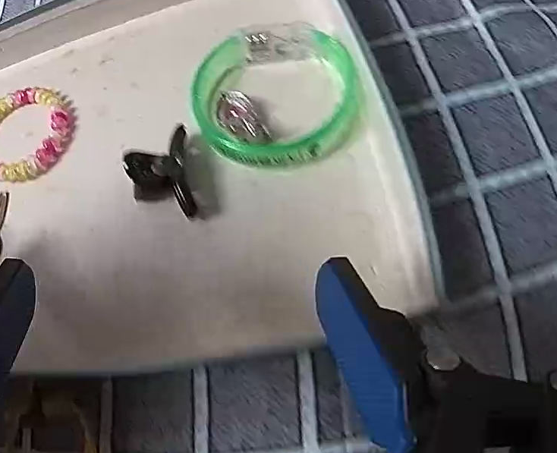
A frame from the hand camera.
Depth to the point at 247,249, please. [centimeters] No need to be exact.
Answer:
It's roughly 18 cm from the lens.
27 cm: is the point at 399,272 farther than that from the camera? Write 1 for yes and 0 for no.
Answer:
0
camera to the point at 455,242 distance pls
[centimeters] No need to be exact.
Answer:
About 17 cm from the camera.
